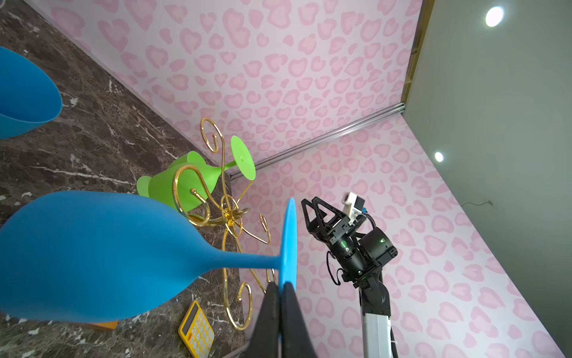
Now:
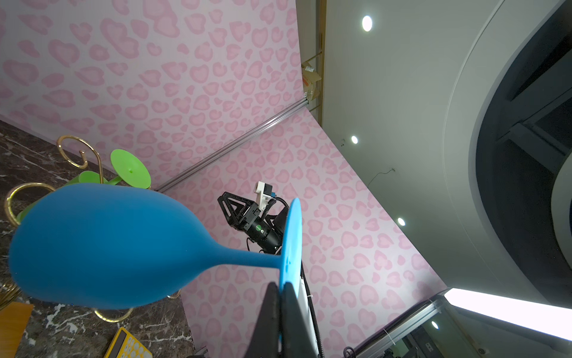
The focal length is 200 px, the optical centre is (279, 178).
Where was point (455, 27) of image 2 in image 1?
out of view
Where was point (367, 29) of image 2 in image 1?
[492, 25]
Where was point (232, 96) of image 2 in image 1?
[322, 93]
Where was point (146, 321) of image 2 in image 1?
[212, 299]
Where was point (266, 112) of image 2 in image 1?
[352, 113]
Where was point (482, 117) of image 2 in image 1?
out of view
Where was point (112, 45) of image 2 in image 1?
[229, 34]
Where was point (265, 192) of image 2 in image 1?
[356, 206]
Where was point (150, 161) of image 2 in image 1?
hidden
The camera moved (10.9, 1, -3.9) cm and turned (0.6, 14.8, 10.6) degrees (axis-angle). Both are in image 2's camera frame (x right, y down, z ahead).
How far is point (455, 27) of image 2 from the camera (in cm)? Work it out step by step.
Match in image 1: out of view, so can't triangulate
Depth ≈ 124.1 cm
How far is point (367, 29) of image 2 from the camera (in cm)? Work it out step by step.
Match in image 1: (492, 25)
Lens distortion: small, but non-square pixels can throw off triangulation
Depth ≈ 177.8 cm
